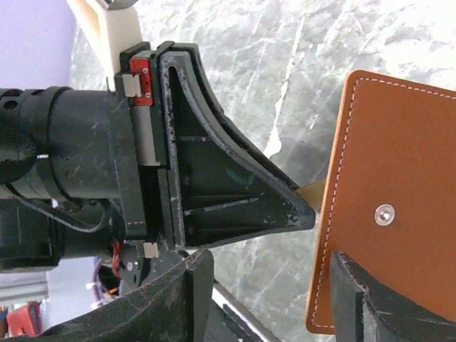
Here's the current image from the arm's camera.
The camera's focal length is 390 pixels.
Please report the distance between the fingertips and the brown card holder at (413, 152). [millimeters]
=> 75 millimetres.
